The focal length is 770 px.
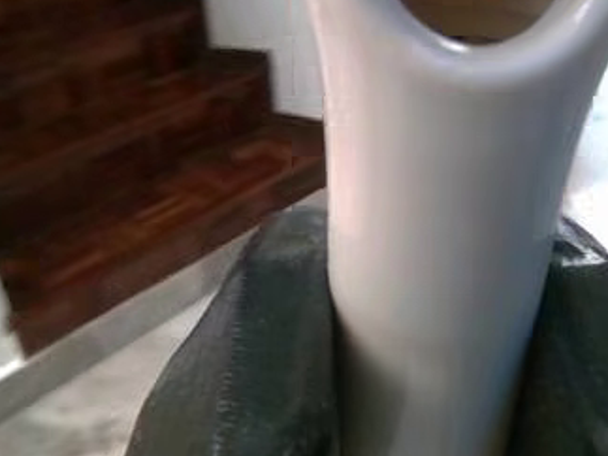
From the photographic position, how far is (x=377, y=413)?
2.93 inches

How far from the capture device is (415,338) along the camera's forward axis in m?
0.067

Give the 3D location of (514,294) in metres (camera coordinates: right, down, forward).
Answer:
(0.018, 0.006, 0.065)

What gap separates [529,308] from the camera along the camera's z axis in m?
0.068

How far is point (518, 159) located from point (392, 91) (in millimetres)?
11

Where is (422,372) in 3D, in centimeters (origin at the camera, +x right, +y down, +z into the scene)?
(1.1, 1.3, 6.9)

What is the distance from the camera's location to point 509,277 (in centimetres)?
6.4

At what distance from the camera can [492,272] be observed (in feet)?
0.206

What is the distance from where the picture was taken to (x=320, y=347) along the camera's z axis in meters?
0.068

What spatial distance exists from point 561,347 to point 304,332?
0.023 m

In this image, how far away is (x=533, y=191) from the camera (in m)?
0.060

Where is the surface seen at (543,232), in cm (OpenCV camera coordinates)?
(2.0, 0.0, 6.3)

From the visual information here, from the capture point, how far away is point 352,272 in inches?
2.63

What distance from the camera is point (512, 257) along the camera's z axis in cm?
6.3
